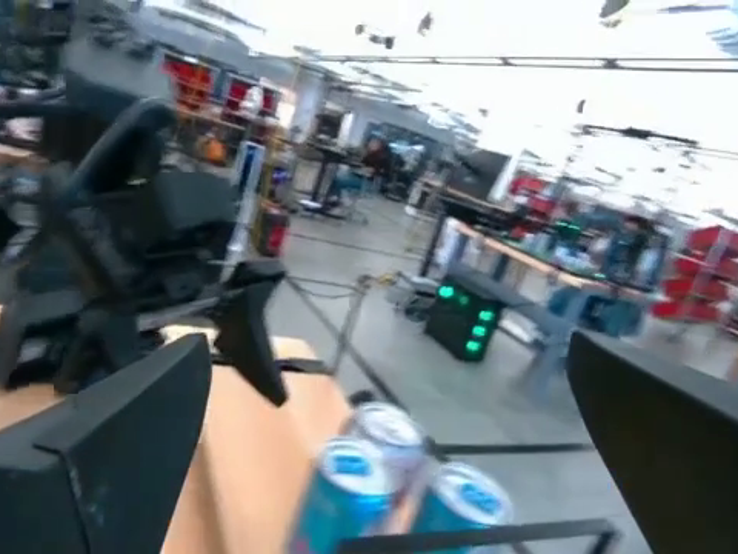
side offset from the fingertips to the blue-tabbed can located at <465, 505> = 6.6 centimeters to the right
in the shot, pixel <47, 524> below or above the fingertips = below
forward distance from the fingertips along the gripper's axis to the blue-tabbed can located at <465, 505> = 13.6 centimeters
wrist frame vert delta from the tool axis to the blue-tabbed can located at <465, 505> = 17.8 centimeters down
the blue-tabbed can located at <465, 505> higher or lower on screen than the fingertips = lower
